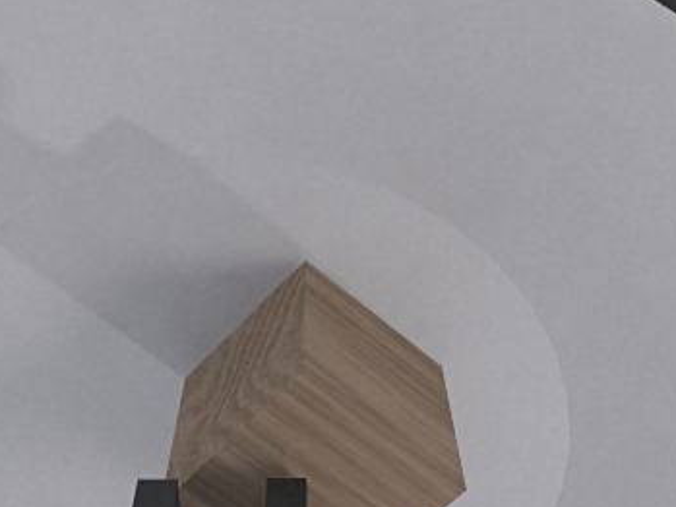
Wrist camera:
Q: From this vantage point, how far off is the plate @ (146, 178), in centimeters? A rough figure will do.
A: The camera is 16 centimeters from the plate @ (146, 178).
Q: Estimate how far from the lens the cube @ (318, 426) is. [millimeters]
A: 139 millimeters.
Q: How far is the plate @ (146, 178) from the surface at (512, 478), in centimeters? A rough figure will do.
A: It's about 9 centimeters.
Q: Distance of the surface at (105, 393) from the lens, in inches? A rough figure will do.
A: The surface at (105, 393) sits about 7 inches away.
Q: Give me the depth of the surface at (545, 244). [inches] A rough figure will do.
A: I'd say 6 inches.
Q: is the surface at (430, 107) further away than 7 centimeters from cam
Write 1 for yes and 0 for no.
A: 1
